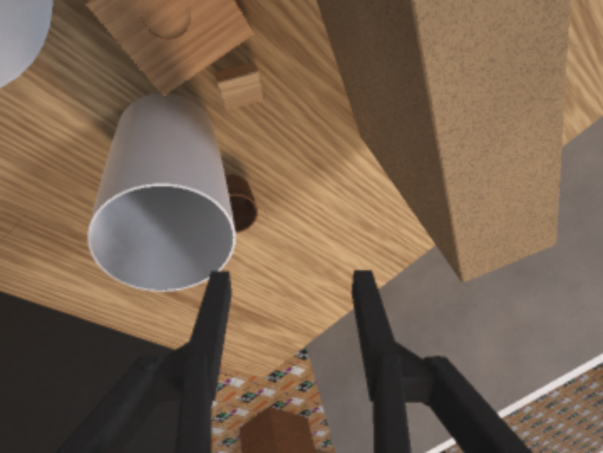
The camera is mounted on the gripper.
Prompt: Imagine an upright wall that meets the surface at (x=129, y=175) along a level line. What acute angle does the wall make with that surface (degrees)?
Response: 1 degree

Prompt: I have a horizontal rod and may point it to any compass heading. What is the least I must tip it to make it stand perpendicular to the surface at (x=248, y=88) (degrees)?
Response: 90 degrees

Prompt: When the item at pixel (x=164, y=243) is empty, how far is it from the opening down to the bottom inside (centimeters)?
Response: 12.6 cm

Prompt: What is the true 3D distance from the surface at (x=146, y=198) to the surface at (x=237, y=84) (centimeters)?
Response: 11.5 cm

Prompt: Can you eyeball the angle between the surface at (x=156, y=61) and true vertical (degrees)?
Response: 90 degrees

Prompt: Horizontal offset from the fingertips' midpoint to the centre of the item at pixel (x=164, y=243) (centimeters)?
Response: 7.2 cm

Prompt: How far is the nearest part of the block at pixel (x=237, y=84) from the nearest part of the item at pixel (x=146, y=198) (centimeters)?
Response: 1.7 cm

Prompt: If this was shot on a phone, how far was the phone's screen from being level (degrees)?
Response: 42 degrees

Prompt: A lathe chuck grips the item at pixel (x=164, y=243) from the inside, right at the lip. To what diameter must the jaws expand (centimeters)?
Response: 8.2 cm

